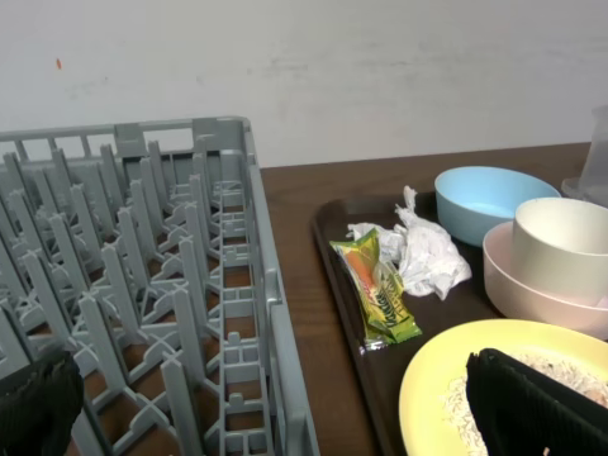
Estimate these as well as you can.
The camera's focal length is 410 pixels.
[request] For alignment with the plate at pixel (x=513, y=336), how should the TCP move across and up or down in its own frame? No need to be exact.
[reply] To line the gripper up with the plate at pixel (x=513, y=336) in its own frame, it should move 18 centimeters to the right and 13 centimeters down.
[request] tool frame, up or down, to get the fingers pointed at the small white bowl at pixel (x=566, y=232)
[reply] To aim directly at the small white bowl at pixel (x=566, y=232), the end effector must shift, in its own frame, down.
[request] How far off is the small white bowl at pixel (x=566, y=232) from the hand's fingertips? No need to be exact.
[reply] Measured from the fingertips, the small white bowl at pixel (x=566, y=232) is 33 centimeters away.
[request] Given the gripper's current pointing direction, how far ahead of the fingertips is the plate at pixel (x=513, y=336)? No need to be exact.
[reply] Depth-wise, along the approach, the plate at pixel (x=513, y=336) lies in front of the fingers by 16 centimeters.
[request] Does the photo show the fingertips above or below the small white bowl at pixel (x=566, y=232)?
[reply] In the photo, the fingertips are below the small white bowl at pixel (x=566, y=232).
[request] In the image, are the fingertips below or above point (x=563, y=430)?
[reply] The fingertips appear above point (x=563, y=430) in the image.
